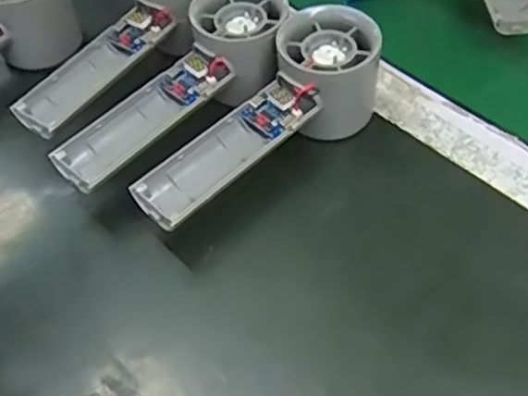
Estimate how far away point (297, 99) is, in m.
0.317
